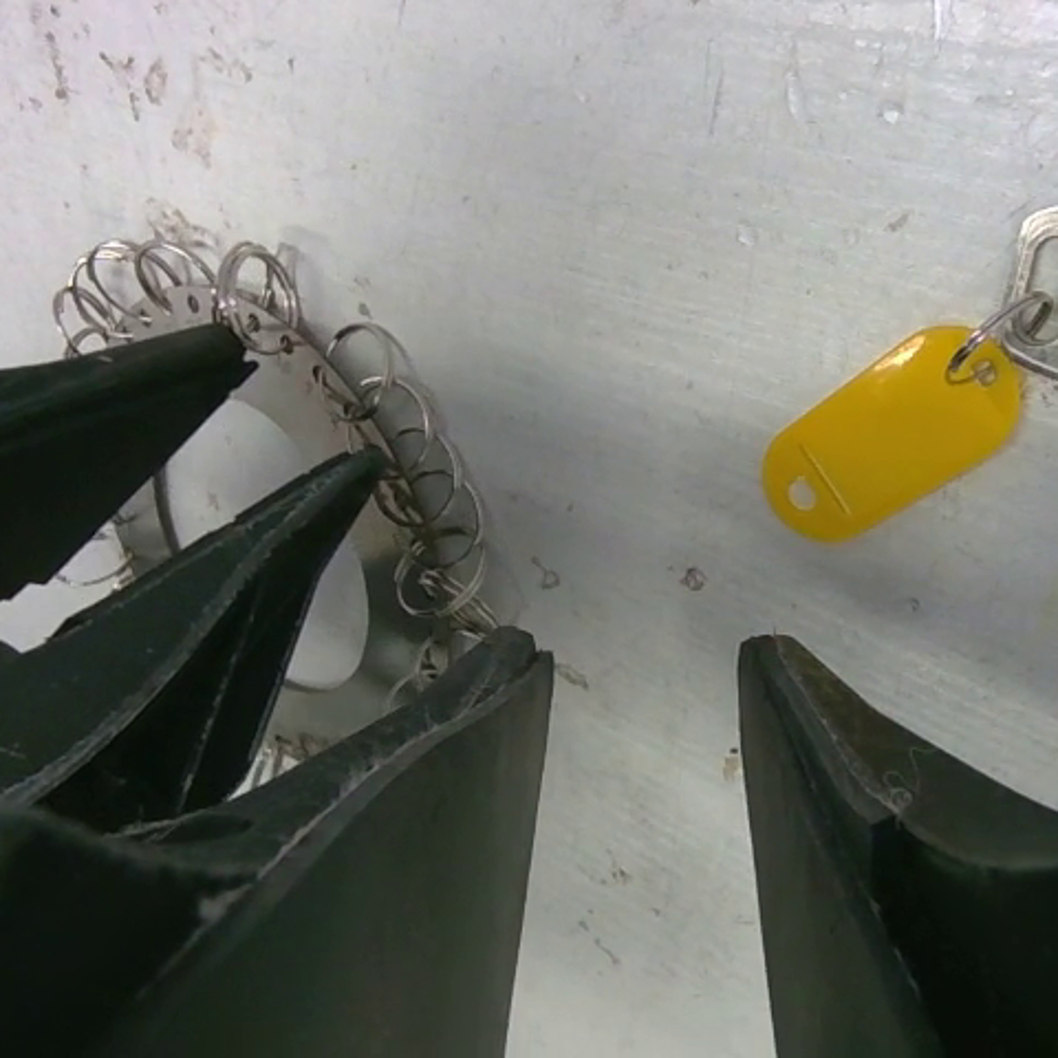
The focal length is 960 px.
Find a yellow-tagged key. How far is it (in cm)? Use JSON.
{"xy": [915, 419], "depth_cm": 15.3}
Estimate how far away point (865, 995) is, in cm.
6.5
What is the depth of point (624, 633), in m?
0.204
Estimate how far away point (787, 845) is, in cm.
9.9
